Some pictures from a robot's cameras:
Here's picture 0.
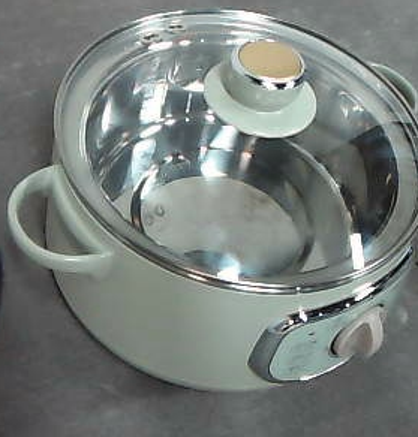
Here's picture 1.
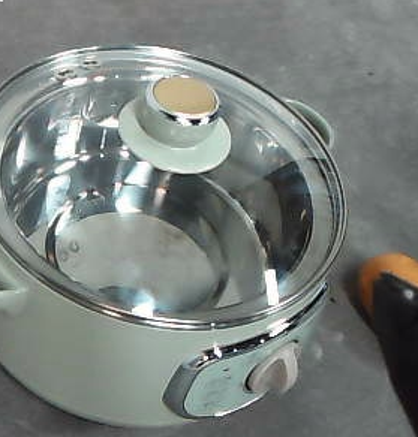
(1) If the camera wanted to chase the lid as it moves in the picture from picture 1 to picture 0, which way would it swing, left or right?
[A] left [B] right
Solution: B
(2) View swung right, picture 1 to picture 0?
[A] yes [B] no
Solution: B
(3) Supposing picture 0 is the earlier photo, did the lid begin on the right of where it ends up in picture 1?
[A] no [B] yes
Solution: B
